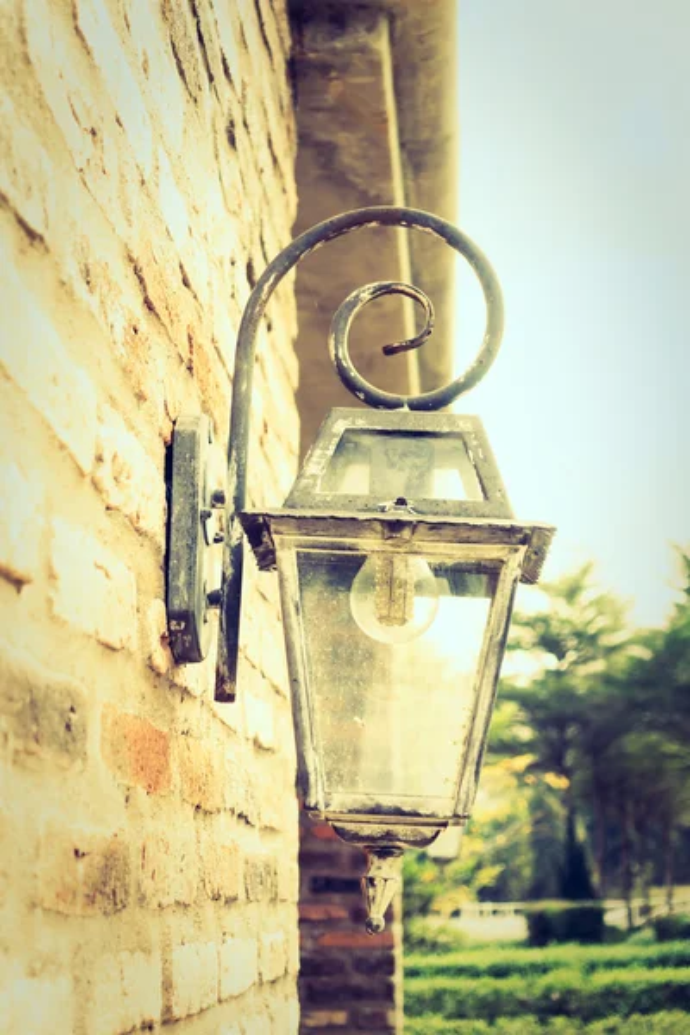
(1) How far is point (x=351, y=752) from me, looking through this camera, in m?
Solution: It's 1.29 m away.
(2) How far is the curled iron scroll from me, looking through this camera, in m?
Solution: It's 1.44 m away.
(3) How far is the lamp glass pane @ (x=394, y=671) from me, looking through this camera, in m?
Solution: It's 1.29 m away.
(4) How far is the lamp mounting plate from me, looking through this camera, in m?
Solution: It's 1.32 m away.
(5) How far is point (x=209, y=690) from me, looking through this camera, in m?
Solution: It's 1.45 m away.
(6) How far is the wall-mounted lamp from me, looking through this camera, in m?
Solution: It's 1.27 m away.
